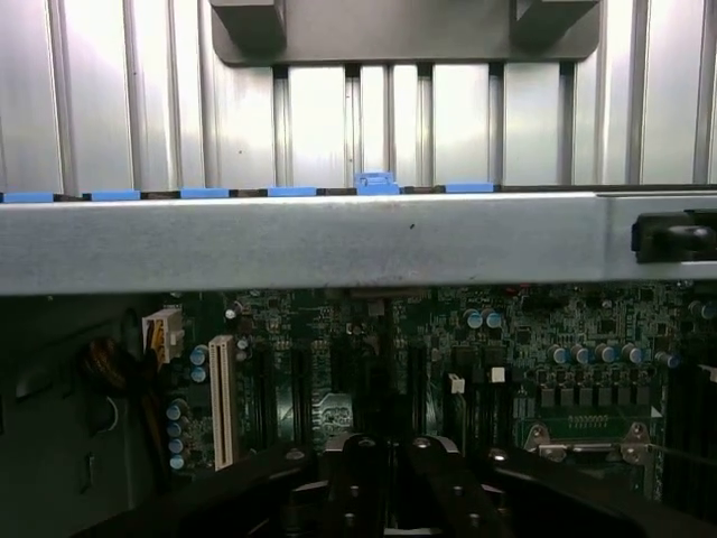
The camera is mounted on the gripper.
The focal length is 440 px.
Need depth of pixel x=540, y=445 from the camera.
240mm

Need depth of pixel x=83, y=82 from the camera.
240mm

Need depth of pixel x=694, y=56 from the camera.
245mm

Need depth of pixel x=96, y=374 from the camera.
166mm

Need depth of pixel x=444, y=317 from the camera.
235mm

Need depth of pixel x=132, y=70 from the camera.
241mm

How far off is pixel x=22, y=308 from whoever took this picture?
145mm

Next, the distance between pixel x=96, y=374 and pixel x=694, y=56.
339mm

